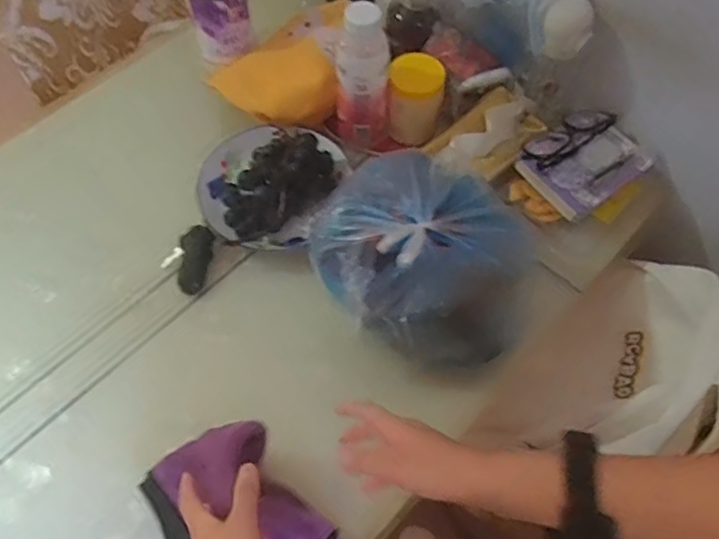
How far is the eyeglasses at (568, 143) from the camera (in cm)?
79.1
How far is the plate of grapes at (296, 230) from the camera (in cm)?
76.6
